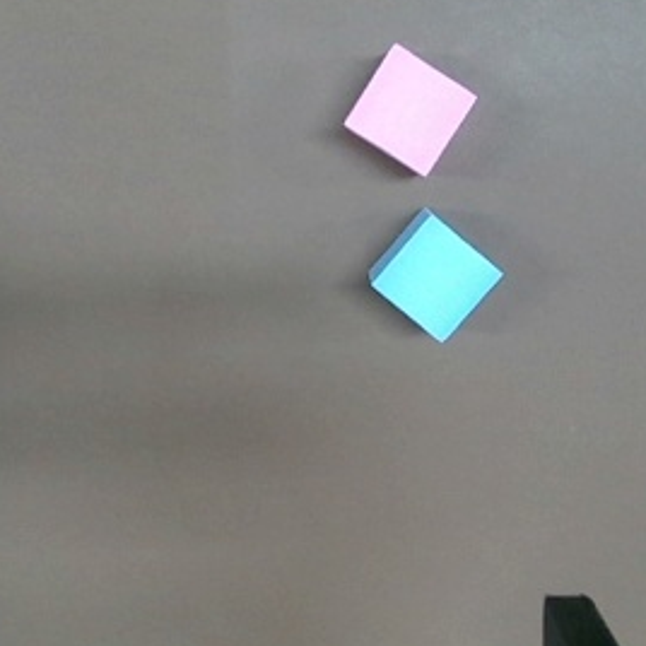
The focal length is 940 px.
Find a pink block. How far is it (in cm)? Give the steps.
Pixel: (408, 114)
Edge pixels: (370, 84), (451, 136)
Apparent size = sqrt((451 - 370)^2 + (136 - 84)^2) = 96 px
Actual size: about 6.0 cm
Depth = focal length * actual size / apparent size = 940 * 6.0 / 96 = 58.8 cm
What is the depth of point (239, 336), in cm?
66.3
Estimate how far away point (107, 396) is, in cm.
67.3
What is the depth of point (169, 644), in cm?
70.1
